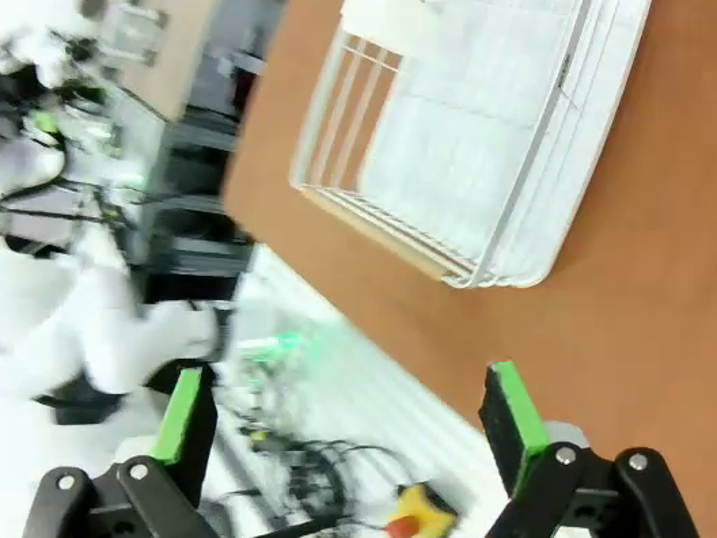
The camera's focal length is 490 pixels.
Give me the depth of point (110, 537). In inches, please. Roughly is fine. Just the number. 4
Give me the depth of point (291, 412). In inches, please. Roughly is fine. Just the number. 38
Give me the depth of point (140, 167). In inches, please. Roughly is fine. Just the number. 71
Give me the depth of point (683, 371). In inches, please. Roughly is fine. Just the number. 15
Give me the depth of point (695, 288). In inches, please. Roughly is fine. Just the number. 15
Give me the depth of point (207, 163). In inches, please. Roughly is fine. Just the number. 79
